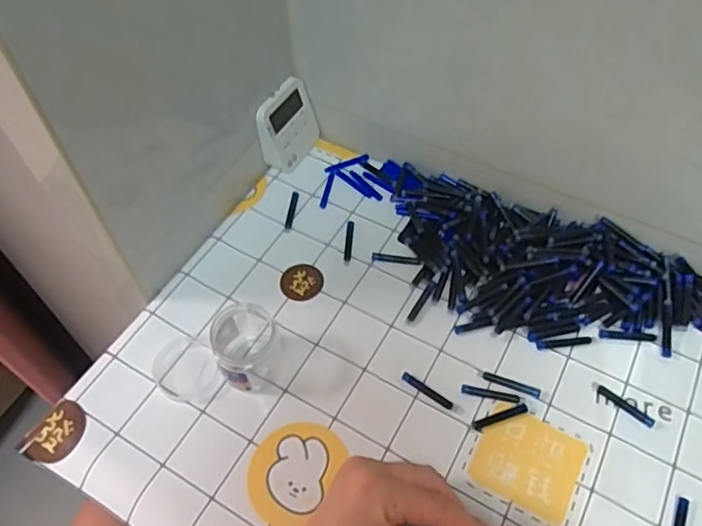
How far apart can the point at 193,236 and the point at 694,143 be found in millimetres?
442

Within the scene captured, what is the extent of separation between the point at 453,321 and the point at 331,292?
0.115m

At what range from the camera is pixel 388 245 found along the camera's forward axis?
0.577 metres

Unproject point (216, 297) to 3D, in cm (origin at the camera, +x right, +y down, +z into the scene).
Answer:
(-12.3, 3.1, 53.7)

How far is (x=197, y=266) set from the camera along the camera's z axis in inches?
22.06

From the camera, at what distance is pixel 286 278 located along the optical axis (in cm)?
55.6

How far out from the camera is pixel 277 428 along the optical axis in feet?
1.547

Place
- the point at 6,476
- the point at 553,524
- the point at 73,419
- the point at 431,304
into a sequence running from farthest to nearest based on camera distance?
the point at 6,476 > the point at 431,304 > the point at 73,419 > the point at 553,524

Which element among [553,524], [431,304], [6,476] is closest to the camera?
[553,524]

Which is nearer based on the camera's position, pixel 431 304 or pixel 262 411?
pixel 262 411

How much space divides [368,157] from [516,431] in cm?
32.5

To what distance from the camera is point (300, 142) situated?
0.644m

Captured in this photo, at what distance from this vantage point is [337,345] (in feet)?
1.685

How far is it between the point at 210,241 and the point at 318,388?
19.3cm

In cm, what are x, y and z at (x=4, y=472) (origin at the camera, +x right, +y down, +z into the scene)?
(-67.4, 40.8, 115.3)

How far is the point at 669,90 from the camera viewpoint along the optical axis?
435 millimetres

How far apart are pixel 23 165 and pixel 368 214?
40.0 cm

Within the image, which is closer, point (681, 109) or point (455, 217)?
point (681, 109)

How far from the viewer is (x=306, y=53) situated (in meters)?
0.604

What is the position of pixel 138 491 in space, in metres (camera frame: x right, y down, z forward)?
(-0.159, 0.171, 0.446)

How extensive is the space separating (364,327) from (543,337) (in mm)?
157

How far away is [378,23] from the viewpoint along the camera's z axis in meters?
0.551
